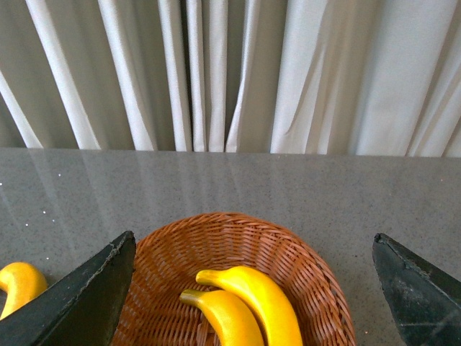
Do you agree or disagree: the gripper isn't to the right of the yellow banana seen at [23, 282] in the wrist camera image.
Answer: disagree
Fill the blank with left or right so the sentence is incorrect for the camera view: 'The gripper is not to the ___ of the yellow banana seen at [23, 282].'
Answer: right
